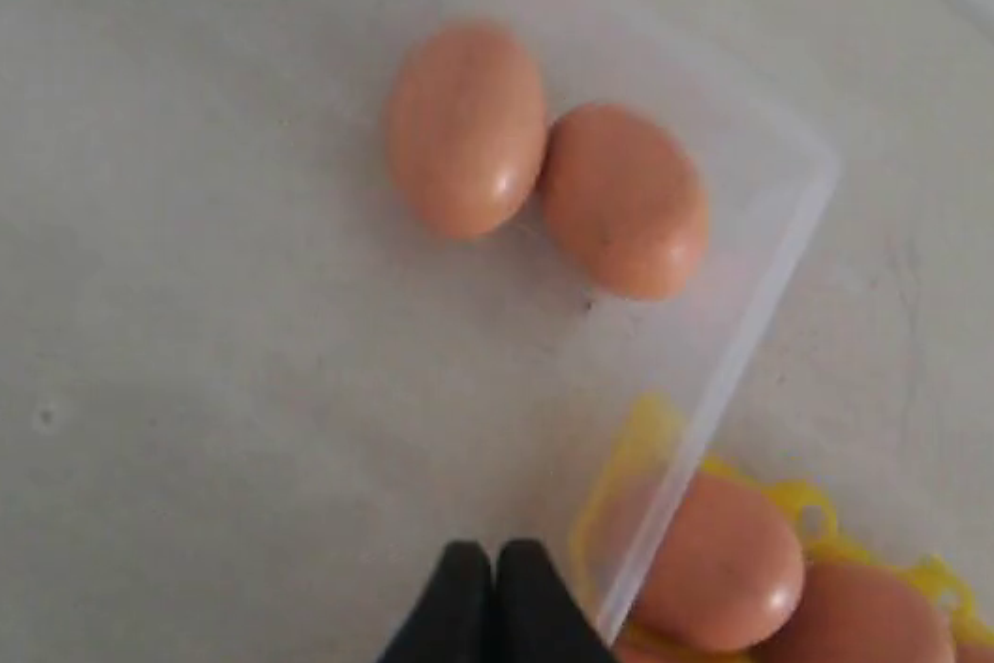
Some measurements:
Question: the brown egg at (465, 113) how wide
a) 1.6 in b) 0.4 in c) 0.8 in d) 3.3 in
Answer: a

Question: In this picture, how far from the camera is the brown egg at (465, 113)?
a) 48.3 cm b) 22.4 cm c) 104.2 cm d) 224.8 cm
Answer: b

